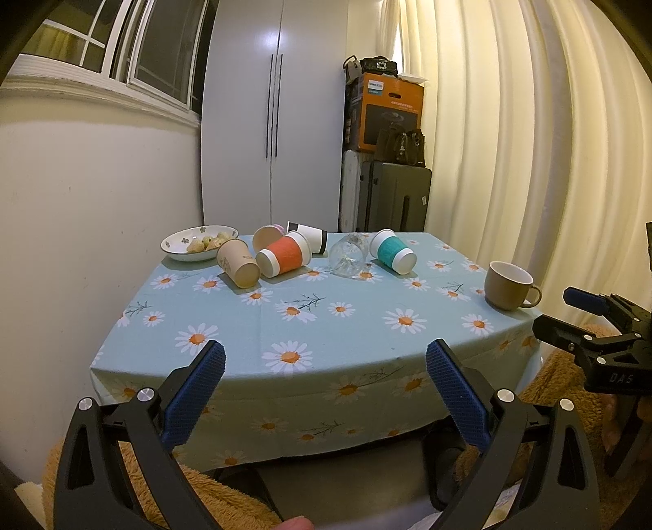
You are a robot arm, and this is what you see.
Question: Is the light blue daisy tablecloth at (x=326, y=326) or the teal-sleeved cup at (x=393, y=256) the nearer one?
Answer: The light blue daisy tablecloth.

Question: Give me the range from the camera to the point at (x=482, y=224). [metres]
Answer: Roughly 1.090 m.

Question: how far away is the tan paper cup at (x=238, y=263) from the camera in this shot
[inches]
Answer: Roughly 16.4 in.

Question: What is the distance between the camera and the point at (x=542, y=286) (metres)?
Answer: Roughly 0.749 m.

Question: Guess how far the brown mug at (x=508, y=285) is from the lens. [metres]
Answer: Roughly 0.370 m.

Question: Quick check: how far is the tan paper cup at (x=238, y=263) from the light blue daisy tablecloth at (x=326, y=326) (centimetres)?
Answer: Roughly 18.8 cm.

